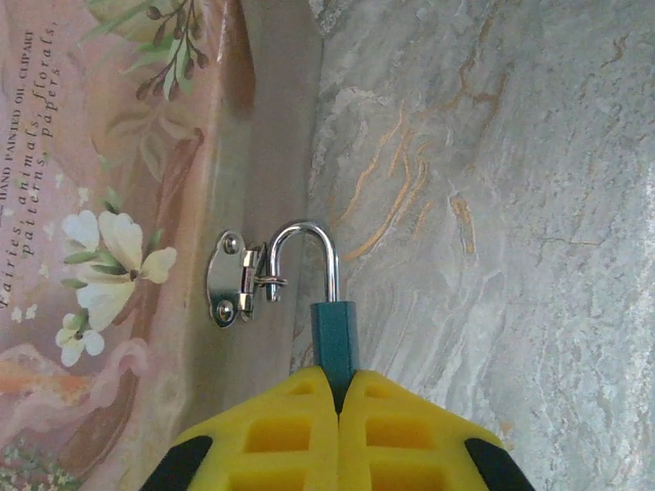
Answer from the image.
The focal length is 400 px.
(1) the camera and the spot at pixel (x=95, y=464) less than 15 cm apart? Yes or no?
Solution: yes
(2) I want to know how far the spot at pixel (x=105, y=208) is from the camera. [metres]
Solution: 0.094 m
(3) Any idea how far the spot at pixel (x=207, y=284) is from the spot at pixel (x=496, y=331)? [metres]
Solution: 0.112 m
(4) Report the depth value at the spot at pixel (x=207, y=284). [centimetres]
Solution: 9.0 cm
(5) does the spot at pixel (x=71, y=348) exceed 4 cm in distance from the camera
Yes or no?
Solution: yes
